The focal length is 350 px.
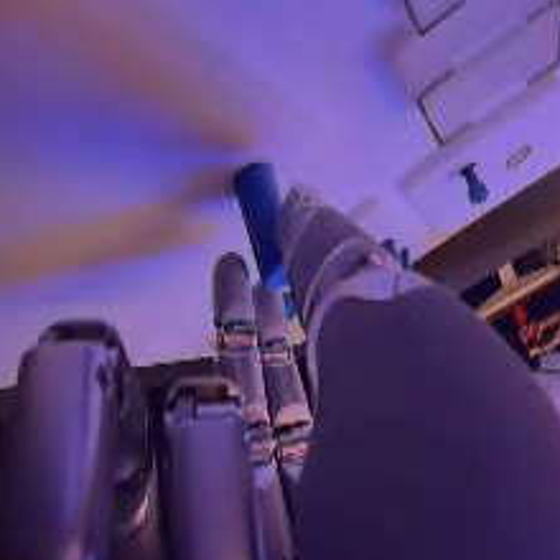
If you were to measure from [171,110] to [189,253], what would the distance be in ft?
0.260

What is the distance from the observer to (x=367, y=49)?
4.62 inches

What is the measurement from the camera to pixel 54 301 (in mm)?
156

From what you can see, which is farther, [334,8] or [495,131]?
[495,131]

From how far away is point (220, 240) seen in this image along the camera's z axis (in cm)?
18.5

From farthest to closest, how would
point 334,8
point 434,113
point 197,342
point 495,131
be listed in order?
point 197,342 → point 495,131 → point 434,113 → point 334,8

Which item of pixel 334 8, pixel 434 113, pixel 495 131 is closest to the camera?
pixel 334 8

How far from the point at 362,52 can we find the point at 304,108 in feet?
0.093

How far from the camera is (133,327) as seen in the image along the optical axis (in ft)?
0.711

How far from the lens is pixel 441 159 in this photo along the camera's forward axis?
0.610 feet

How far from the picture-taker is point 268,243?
0.408ft

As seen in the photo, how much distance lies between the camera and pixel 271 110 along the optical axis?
0.128m

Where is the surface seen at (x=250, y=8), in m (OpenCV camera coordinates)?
(-0.011, -0.064, 0.093)

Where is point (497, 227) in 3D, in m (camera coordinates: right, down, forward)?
(0.259, -0.061, 0.363)

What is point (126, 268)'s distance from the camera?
6.55 inches

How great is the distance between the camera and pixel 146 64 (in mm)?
94

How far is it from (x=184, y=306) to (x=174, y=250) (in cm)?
6.0

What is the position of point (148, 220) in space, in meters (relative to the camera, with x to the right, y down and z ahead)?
(-0.057, -0.022, 0.148)

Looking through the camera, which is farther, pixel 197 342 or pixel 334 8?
pixel 197 342

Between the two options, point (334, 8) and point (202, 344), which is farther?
point (202, 344)

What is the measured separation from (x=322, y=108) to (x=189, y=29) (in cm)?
6.2

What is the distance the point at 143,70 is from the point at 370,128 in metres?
0.101
